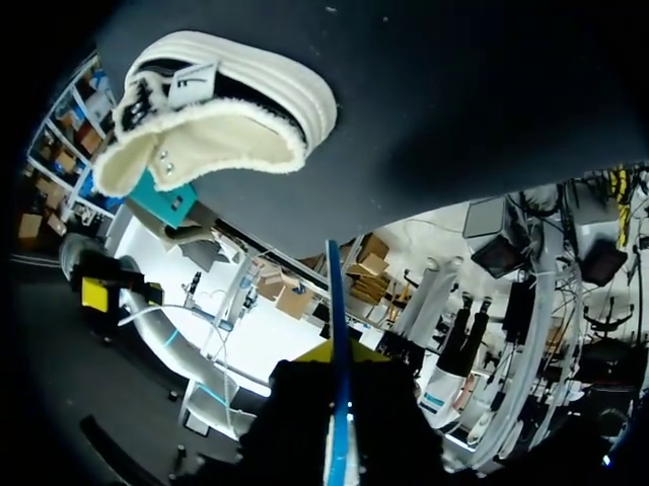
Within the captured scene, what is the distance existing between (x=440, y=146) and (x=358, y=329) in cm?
351.9

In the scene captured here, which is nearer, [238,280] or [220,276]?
[238,280]

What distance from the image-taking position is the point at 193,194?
0.591 meters

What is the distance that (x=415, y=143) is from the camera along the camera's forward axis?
0.401 ft

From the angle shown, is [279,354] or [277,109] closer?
[277,109]

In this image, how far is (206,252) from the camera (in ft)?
9.074

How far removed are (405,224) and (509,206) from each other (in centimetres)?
92.1

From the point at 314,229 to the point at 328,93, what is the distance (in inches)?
10.85

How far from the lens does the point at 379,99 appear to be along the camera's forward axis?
103mm

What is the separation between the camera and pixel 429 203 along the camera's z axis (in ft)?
0.559

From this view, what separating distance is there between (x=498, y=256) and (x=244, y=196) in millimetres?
989

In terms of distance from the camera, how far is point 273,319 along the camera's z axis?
3.174 m

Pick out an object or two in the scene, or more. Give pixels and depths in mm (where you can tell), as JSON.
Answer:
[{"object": "shoe", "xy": [214, 112], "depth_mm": 87}, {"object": "insole", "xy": [337, 354]}]

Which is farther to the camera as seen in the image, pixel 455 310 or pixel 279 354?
pixel 279 354

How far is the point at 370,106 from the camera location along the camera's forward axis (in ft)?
0.365

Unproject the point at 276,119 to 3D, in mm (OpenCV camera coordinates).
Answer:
(-35, -78, 98)

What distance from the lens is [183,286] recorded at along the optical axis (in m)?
1.572

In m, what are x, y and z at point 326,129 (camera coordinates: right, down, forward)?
(-0.008, -0.088, 0.126)
